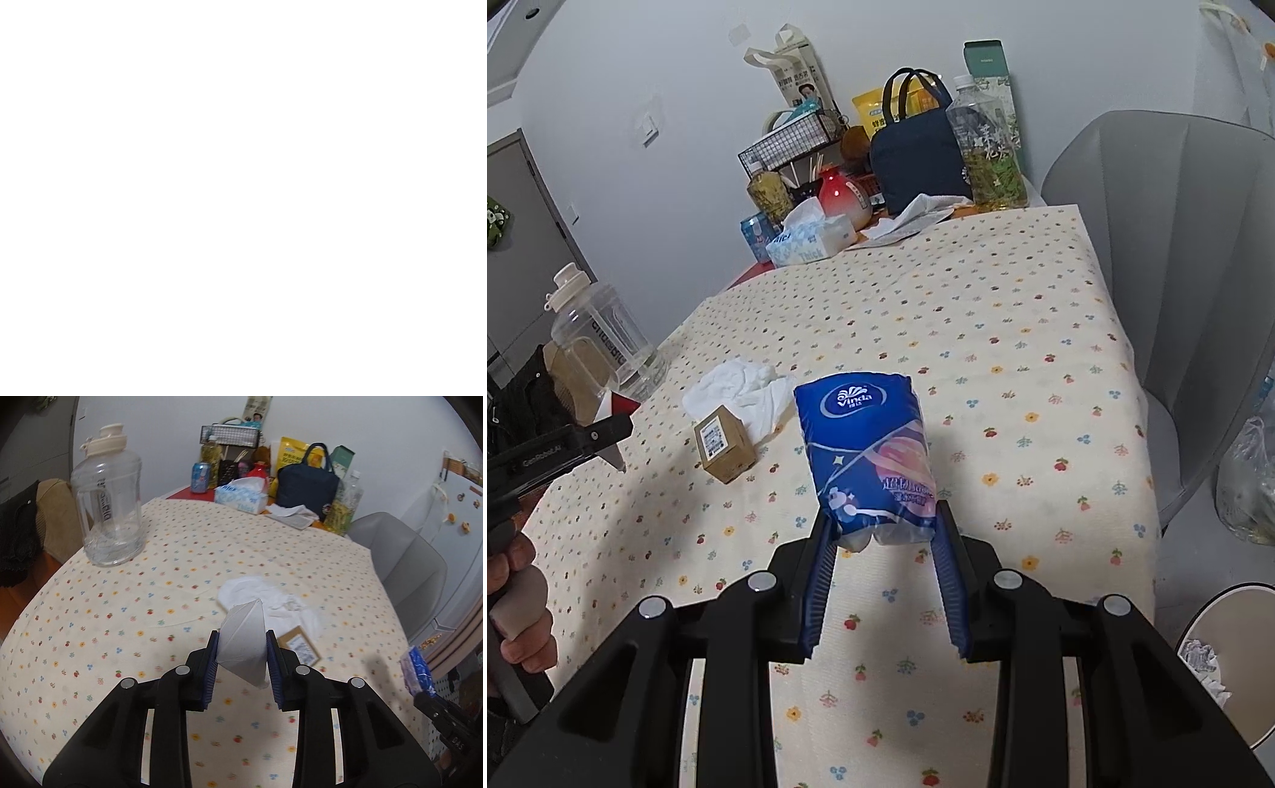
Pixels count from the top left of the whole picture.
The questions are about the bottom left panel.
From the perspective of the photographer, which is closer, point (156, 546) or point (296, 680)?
point (296, 680)

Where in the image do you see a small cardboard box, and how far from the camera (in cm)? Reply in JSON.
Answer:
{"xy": [302, 646], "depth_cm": 17.5}

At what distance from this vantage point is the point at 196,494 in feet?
1.927

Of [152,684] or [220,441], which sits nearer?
[152,684]

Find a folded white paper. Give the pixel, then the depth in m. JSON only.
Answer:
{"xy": [243, 646], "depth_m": 0.104}

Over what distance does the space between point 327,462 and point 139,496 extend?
0.690m

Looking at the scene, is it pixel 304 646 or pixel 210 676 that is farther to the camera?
pixel 304 646

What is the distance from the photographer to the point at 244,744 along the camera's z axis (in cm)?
12.1

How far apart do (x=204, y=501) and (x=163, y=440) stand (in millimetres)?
679

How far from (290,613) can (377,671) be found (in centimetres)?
16.1

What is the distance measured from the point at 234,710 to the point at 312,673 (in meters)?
0.112

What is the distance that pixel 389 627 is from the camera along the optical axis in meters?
0.263

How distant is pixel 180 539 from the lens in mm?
337

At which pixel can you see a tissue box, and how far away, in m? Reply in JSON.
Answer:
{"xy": [241, 497], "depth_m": 0.465}

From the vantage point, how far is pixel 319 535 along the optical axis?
47.6cm

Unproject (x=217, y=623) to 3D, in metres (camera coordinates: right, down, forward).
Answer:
(-0.028, 0.040, 0.215)

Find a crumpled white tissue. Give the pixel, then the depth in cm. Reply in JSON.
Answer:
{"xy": [272, 601], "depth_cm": 23.4}

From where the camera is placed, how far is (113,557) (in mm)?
246

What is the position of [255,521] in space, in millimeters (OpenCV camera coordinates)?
(36, -174, 456)

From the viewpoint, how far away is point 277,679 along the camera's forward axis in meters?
0.079

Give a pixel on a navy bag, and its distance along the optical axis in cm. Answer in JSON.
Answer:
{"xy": [308, 483], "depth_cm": 52.4}

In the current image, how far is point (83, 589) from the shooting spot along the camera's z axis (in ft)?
0.672

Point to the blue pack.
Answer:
(418,672)
